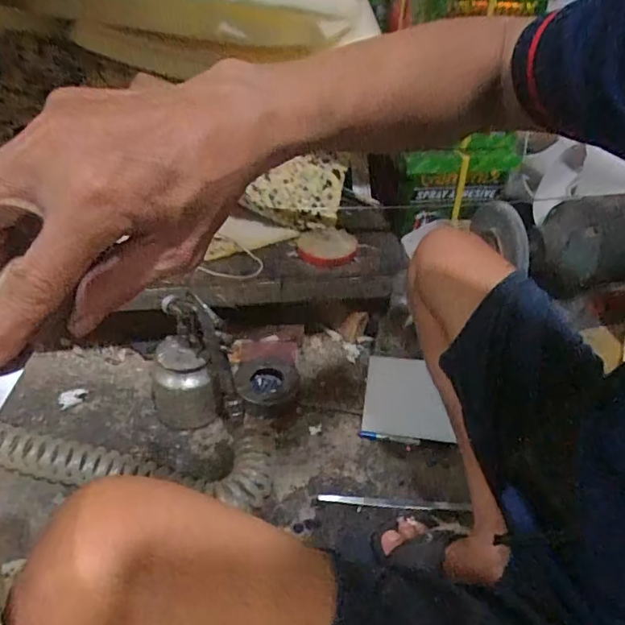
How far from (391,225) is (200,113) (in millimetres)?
858

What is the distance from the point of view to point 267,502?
0.687 m

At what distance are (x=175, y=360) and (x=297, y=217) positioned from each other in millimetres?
333

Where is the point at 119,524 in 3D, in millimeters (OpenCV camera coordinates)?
(-92, 102, 244)

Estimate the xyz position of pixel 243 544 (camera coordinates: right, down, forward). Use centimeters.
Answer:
(-3.5, 11.9, 26.0)

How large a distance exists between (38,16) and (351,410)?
2.471 ft

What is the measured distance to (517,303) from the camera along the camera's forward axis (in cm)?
56.5

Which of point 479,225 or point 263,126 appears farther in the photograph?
point 479,225

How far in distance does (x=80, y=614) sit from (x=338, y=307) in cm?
71.0

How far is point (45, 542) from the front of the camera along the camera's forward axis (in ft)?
0.776

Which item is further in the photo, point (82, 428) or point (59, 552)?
point (82, 428)

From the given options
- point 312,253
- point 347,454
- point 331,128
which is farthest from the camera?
point 312,253

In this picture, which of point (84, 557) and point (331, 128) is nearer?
point (84, 557)

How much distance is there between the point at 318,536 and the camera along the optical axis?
66.6cm

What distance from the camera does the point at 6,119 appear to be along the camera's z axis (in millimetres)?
867

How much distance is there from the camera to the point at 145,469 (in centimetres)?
66.3

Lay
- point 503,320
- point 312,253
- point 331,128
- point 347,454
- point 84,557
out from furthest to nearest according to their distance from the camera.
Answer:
point 312,253 > point 347,454 > point 503,320 > point 331,128 > point 84,557

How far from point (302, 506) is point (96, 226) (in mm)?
582

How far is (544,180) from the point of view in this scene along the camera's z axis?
3.661 ft

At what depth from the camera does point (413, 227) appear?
1.073 meters

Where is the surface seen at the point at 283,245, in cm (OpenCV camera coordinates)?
(-5.3, -12.1, 91.3)

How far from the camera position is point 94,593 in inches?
8.87

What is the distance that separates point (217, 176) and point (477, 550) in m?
0.459
